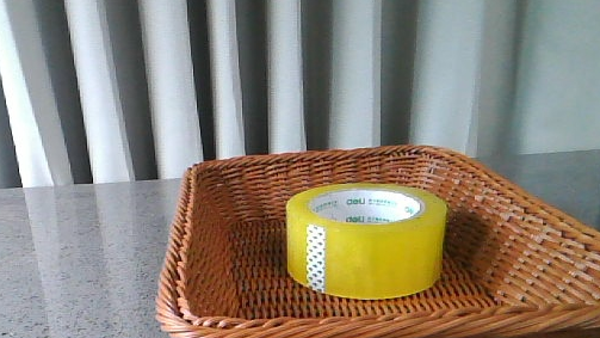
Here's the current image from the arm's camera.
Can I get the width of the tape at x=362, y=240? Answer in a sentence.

It's about 107 millimeters across.

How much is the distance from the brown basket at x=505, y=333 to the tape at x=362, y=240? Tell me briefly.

Around 132 millimeters.

